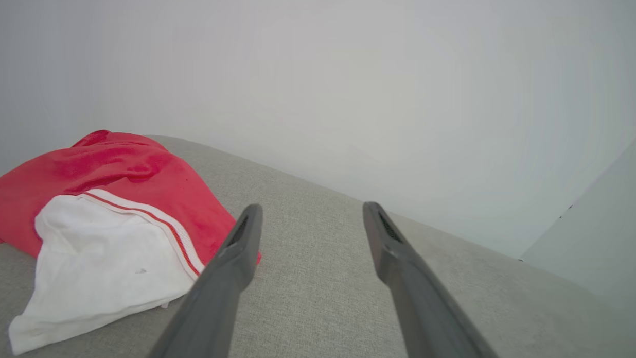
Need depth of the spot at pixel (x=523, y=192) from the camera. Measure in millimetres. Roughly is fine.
649
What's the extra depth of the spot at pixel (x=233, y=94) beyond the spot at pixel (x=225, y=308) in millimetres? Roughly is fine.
522
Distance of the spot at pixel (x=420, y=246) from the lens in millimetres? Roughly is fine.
415
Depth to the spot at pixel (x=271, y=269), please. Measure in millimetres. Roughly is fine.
273
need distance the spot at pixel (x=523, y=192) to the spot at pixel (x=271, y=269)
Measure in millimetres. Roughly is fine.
704
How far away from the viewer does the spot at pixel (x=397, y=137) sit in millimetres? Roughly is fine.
606
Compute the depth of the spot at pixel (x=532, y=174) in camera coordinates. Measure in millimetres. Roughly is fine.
628
